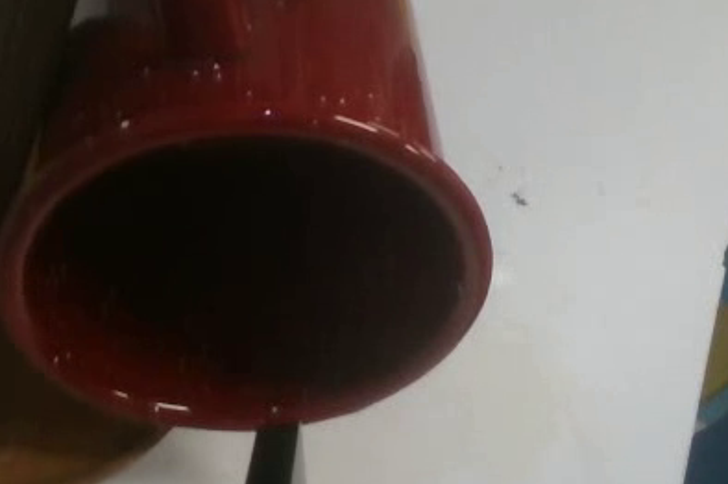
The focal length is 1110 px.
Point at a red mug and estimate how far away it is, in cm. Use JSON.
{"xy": [242, 244], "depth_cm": 29.4}
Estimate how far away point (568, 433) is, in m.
0.355
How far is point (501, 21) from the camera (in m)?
0.469
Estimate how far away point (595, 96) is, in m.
0.467
